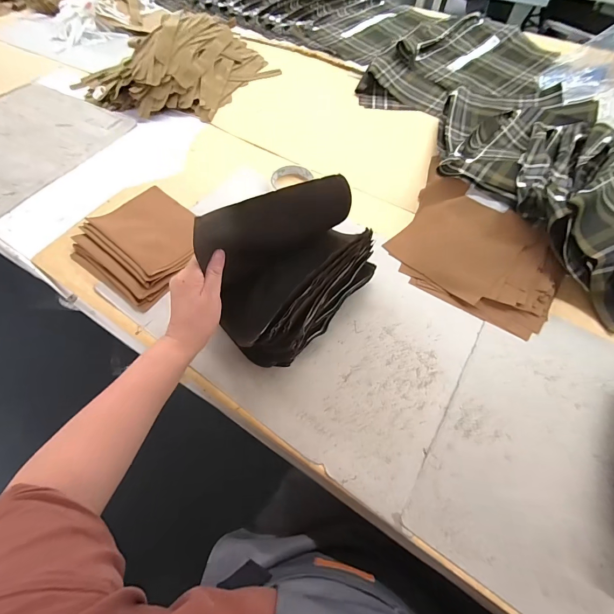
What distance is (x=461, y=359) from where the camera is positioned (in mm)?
469

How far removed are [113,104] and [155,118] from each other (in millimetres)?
120

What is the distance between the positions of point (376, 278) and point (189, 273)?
29.1cm

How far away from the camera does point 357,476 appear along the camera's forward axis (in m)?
0.390

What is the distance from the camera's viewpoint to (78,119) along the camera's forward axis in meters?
0.717

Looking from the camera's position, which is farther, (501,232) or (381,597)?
(501,232)

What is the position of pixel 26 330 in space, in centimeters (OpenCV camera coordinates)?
(-123.8, 10.2, 137.6)

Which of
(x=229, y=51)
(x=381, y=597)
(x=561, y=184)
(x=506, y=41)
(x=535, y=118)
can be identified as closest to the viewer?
(x=381, y=597)

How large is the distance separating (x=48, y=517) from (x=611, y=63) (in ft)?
3.657

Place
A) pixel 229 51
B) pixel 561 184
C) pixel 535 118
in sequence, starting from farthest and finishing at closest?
pixel 229 51 → pixel 535 118 → pixel 561 184

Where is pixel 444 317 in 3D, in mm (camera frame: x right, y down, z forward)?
(199, 14, 501)

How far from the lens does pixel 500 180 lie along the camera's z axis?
0.539m

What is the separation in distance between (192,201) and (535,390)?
62.0cm

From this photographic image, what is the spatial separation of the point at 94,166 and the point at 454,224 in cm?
69.3

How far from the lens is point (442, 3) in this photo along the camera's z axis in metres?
1.756

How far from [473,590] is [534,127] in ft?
2.580

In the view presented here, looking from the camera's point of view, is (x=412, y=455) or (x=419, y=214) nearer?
(x=412, y=455)

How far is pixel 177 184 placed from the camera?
2.038 ft

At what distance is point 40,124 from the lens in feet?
2.325

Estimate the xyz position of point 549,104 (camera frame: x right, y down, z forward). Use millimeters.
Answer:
(508, -431, 723)

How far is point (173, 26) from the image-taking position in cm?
72.9

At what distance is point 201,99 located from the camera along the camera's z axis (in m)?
0.711
